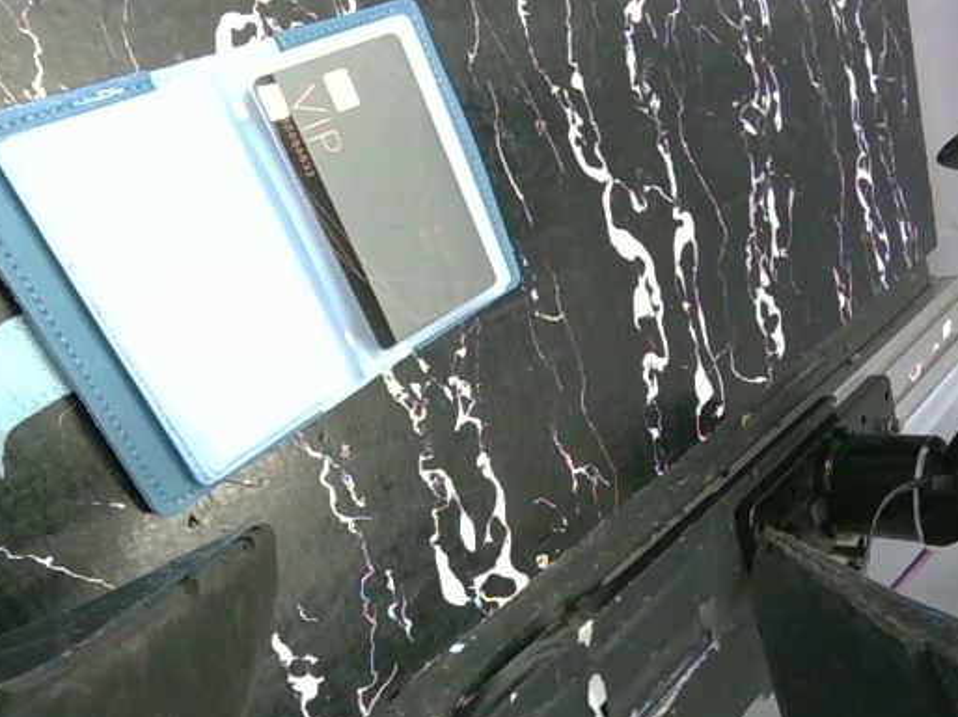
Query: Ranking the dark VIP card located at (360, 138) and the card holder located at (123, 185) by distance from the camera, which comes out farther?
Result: The dark VIP card lies farther out.
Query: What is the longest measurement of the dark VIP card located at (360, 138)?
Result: I'd guess 85 mm.
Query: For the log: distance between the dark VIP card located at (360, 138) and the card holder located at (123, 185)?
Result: Roughly 73 mm.
